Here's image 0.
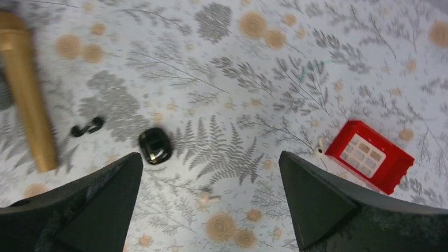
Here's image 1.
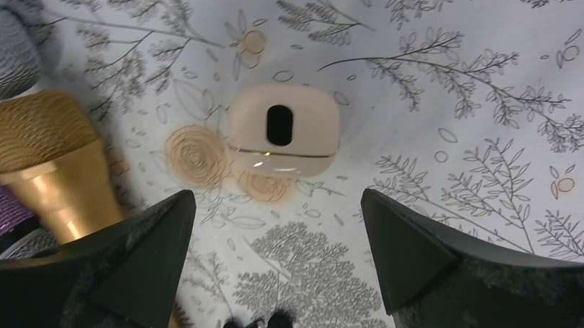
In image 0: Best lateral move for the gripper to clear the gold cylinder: right.
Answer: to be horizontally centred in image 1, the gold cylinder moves right.
